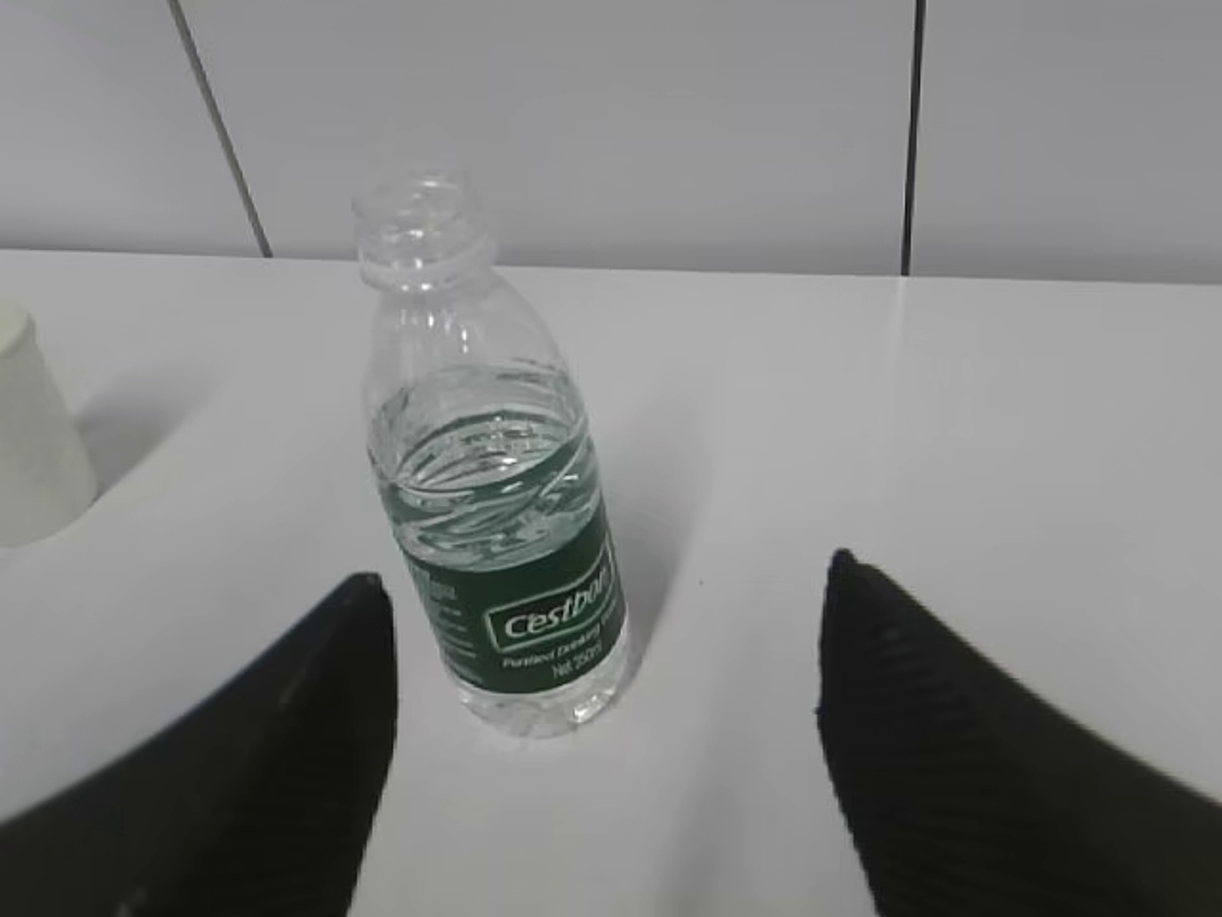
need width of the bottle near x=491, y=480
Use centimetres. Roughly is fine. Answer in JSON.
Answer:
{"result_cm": 6}
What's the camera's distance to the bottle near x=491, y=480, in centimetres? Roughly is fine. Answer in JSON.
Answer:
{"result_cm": 24}
